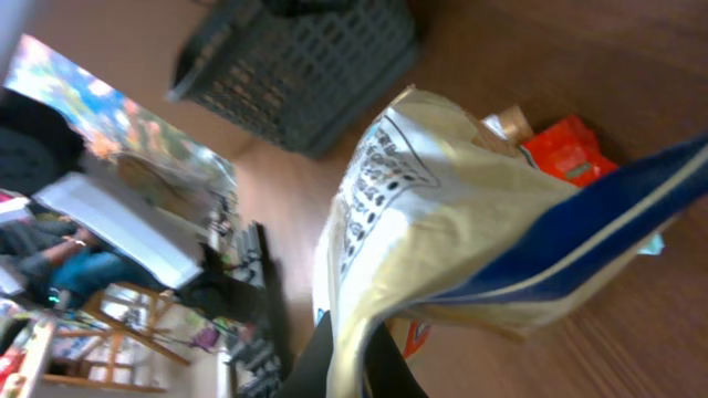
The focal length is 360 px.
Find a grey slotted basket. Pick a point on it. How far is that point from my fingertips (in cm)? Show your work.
Where the fingertips would meet: pixel (350, 329), depth ≈ 9.5 cm
Grey slotted basket: pixel (289, 75), depth ≈ 61.3 cm
Ahead = object depth - fingertip depth = 61.3 - 9.5 = 51.8 cm
Right of the fingertips ≈ -10.5 cm
Down from the fingertips ≈ -24.4 cm
Straight-line distance = sqrt(ahead^2 + right^2 + down^2) = sqrt(51.8^2 + (-10.5)^2 + (-24.4)^2) = 58.2 cm
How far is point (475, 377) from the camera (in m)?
0.357
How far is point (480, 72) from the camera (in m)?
0.558
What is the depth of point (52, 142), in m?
0.355
